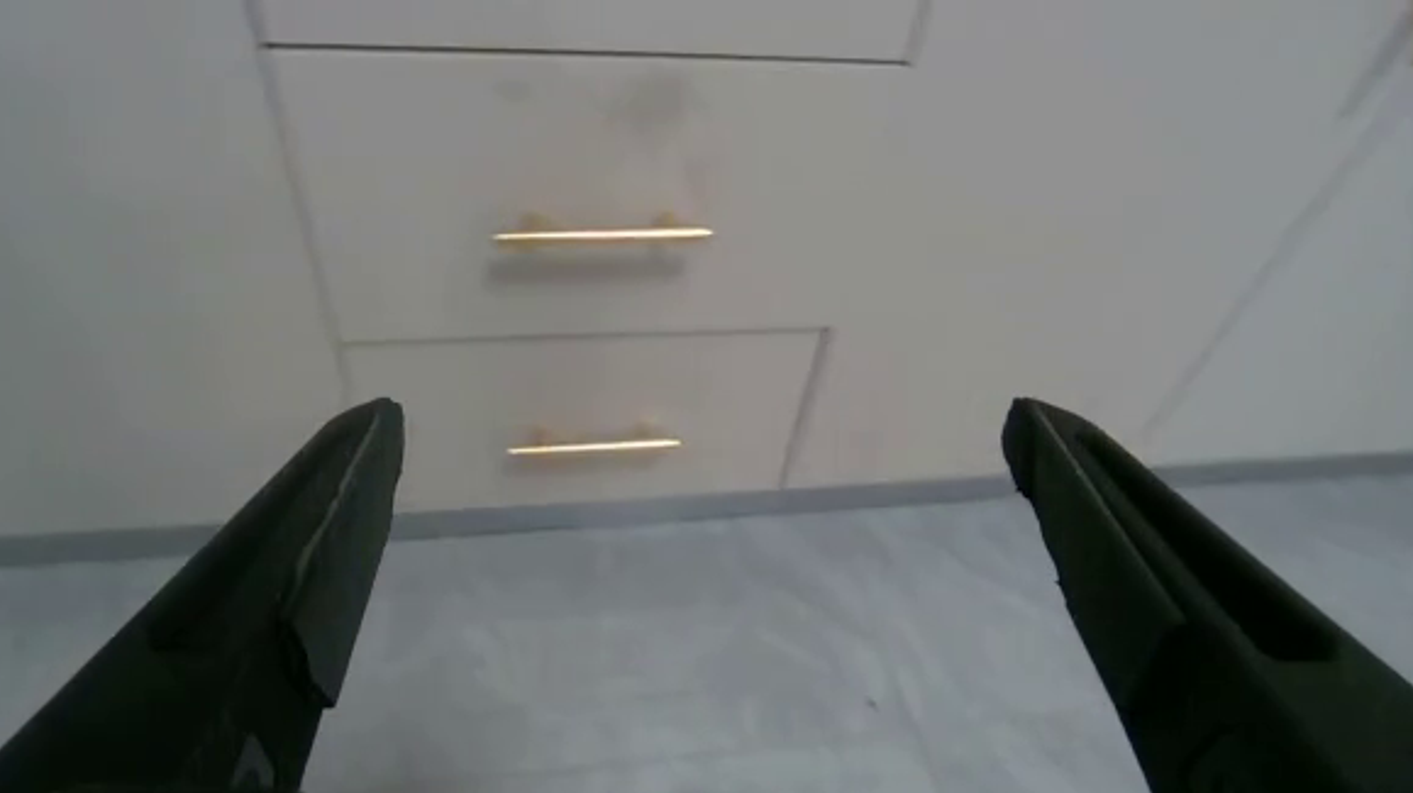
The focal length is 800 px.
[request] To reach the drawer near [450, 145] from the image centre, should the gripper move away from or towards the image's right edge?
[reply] Away from.
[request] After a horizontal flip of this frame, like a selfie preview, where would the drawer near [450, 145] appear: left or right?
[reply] Right.
